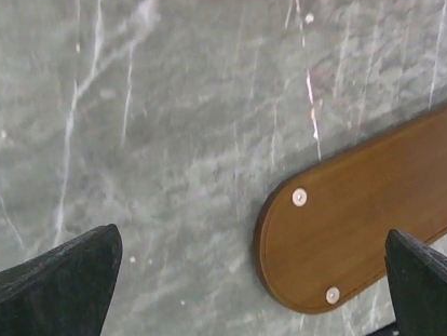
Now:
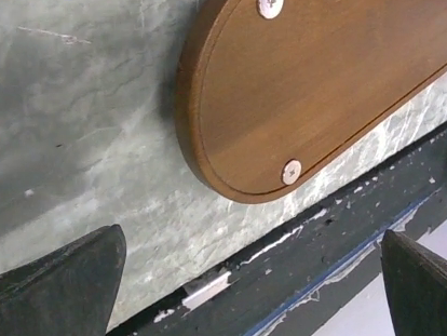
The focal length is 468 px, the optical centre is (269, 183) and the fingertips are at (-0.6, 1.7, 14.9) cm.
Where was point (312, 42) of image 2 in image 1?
[331, 216]
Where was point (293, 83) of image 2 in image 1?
[323, 239]
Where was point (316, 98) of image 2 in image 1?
[342, 248]
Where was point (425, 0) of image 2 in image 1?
[416, 183]
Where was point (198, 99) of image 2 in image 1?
[263, 249]
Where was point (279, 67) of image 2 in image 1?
[311, 230]
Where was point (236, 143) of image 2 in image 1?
[290, 274]
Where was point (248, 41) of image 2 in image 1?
[289, 218]
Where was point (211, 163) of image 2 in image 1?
[275, 285]
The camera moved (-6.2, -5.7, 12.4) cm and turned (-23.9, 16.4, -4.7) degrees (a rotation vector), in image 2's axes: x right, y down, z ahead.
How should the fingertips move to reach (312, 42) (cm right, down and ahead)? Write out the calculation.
Same point in image 1: (331, 216)
Lens distortion: small
With the camera's turn undone = (331, 216) rotated by (23.9, -16.4, 4.7) degrees = (199, 12)
Shift in x = 199 - 312 = -113 px
Pixels from centre = 199 - 269 = -70 px
Depth = (focal length · move right - pixels from centre · move ahead) / shift = (468 · (-6.2) - (-70) · 12.4) / (-113) = (-2901.6 - (-868)) / (-113) = -2033.6 / (-113) = 18.0 cm
Right of the camera = (x - centre x) · depth / focal length = (312 - 269) · 18.0 / 468 = 1.7 cm
Down from the camera = (y - centre y) · depth / focal length = (42 - 183) · 18.0 / 468 = -5.4 cm
From the fingertips = (right, down, depth) - fingertips = (1.7, -5.4, 18.0) - (-0.6, 1.7, 14.9) = (2.3, -7.1, 3.1) cm
Between the fingers? no
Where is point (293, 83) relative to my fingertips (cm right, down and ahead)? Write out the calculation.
Same point in image 1: (323, 239)
Lens distortion: small
With the camera's turn undone = (323, 239) rotated by (23.9, -16.4, 4.7) degrees = (189, 36)
Shift in x = 189 - 293 = -104 px
Pixels from centre = 189 - 269 = -80 px
Depth = (focal length · move right - pixels from centre · move ahead) / shift = (468 · (-6.2) - (-80) · 12.4) / (-104) = (-2901.6 - (-992)) / (-104) = -1909.6 / (-104) = 18.4 cm
Right of the camera = (x - centre x) · depth / focal length = (293 - 269) · 18.4 / 468 = 0.9 cm
Down from the camera = (y - centre y) · depth / focal length = (83 - 183) · 18.4 / 468 = -3.9 cm
From the fingertips = (right, down, depth) - fingertips = (0.9, -3.9, 18.4) - (-0.6, 1.7, 14.9) = (1.5, -5.6, 3.5) cm
Between the fingers? no
